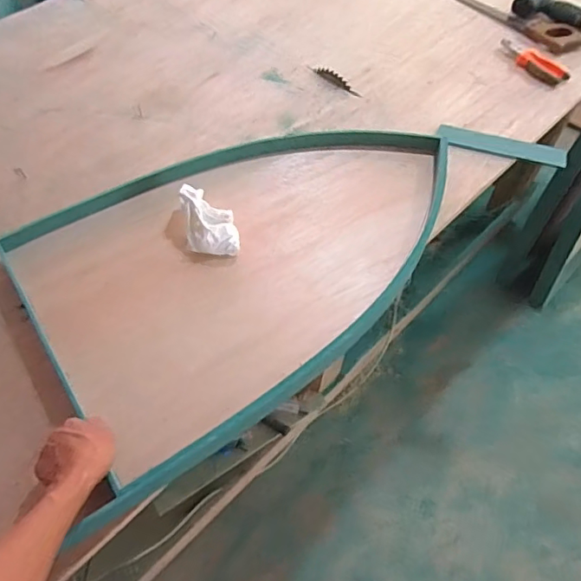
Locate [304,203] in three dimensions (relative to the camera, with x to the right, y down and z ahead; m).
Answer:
(0.023, -0.157, 0.933)

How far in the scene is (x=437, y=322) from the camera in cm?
167.6

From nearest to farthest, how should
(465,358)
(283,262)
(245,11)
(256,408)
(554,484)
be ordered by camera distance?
(256,408)
(283,262)
(245,11)
(554,484)
(465,358)

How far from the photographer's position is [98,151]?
98.9 cm

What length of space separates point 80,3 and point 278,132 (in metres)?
0.690

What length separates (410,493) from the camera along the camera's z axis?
1454mm

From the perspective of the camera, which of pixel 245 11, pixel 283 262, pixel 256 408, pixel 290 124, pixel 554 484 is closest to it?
pixel 256 408

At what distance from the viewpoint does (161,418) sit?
0.719 meters

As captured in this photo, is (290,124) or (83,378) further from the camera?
(290,124)

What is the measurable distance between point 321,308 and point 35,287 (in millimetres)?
451

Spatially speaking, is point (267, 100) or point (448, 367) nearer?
point (267, 100)

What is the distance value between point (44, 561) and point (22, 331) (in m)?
0.398

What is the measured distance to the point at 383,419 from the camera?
154.5 centimetres

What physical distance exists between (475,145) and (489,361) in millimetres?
810

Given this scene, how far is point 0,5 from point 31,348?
1.841m

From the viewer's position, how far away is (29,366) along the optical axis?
0.743m

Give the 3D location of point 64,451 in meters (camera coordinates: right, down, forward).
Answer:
(-0.264, 0.187, 0.589)

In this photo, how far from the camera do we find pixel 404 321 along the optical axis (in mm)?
1544

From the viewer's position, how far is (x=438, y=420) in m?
1.547

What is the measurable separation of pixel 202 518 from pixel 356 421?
1.696 ft

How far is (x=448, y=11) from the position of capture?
4.456 ft

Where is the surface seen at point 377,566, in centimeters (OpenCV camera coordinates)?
(21.3, 69.2, 133.8)

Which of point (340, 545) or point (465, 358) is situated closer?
point (340, 545)
